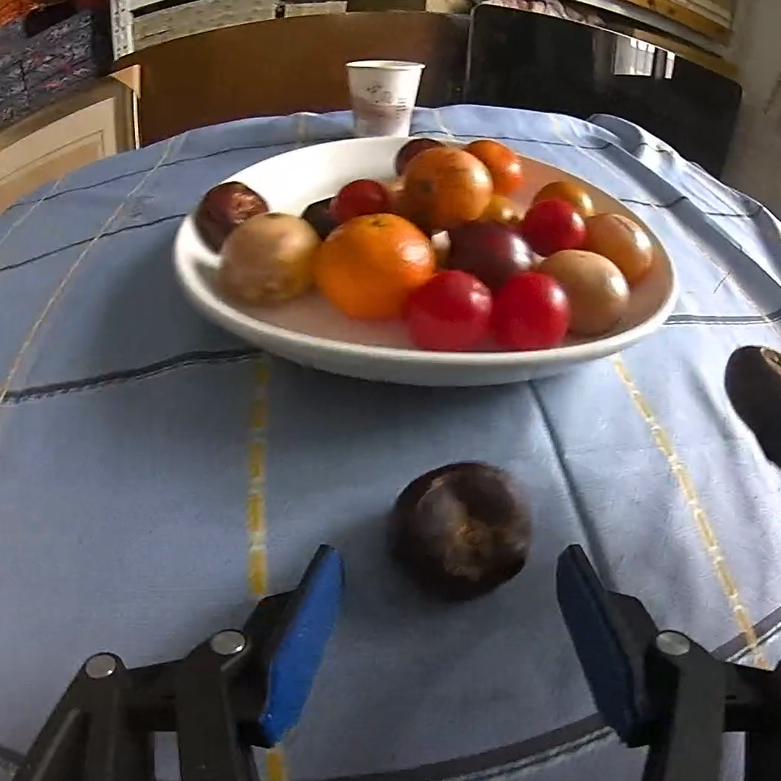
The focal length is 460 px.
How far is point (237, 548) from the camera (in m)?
0.13
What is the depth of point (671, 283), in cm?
18.7
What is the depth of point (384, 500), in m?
0.15
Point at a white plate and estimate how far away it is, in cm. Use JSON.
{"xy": [285, 334], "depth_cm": 13.4}
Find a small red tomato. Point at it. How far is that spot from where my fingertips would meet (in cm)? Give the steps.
Where the fingertips would meet: at (448, 561), depth ≈ 13.1 cm
Small red tomato: at (449, 311), depth ≈ 15.4 cm
Ahead = object depth − fingertip depth = 15.4 − 13.1 = 2.3 cm
Right of the fingertips ≈ 0.0 cm
Down from the fingertips ≈ -8.1 cm
Total distance = √(ahead² + right² + down²) = √(2.3² + 0.0² + (-8.1)²) = 8.4 cm
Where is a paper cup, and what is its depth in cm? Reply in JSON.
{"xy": [383, 88], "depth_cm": 31.8}
